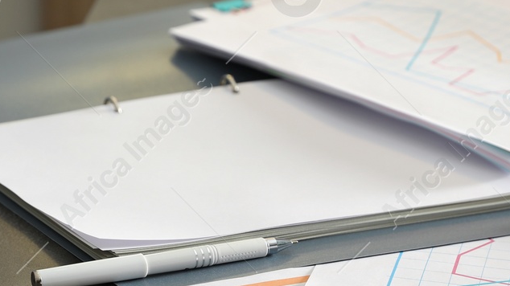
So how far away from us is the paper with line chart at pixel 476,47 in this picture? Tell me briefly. That's 104.2 cm.
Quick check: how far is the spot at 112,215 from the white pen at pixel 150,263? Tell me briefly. Estimated: 4.9 cm.
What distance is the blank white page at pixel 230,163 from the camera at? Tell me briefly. That's 92.0 cm.
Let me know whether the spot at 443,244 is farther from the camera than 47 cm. Yes
